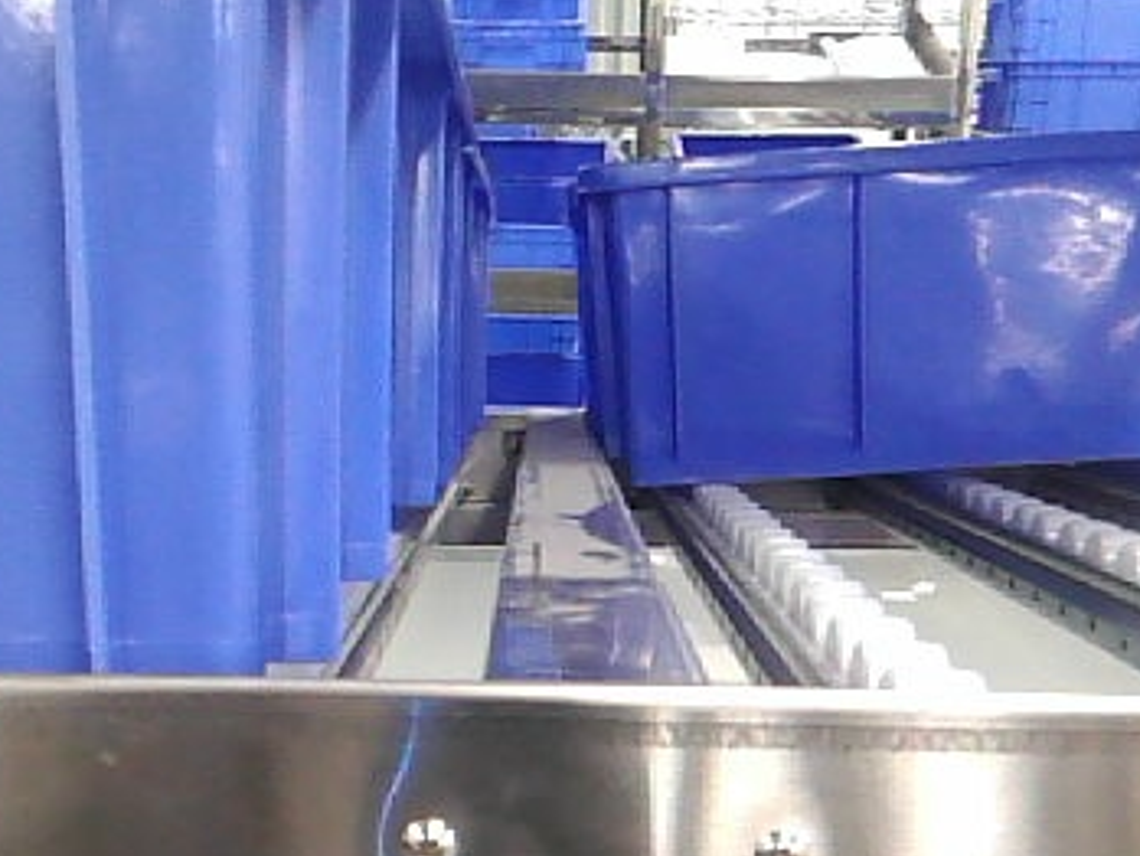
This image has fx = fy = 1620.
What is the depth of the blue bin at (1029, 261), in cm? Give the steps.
Real size: about 16.5 cm
Edge pixels: (1022, 137), (1040, 457)
Apparent size = sqrt((1040 - 1022)^2 + (457 - 137)^2) = 321 px
Distance = focal length * real size / apparent size = 1620 * 16.5 / 321 = 83.3 cm
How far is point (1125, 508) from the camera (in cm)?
93.7
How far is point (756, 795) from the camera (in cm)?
26.1
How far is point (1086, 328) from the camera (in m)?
0.848
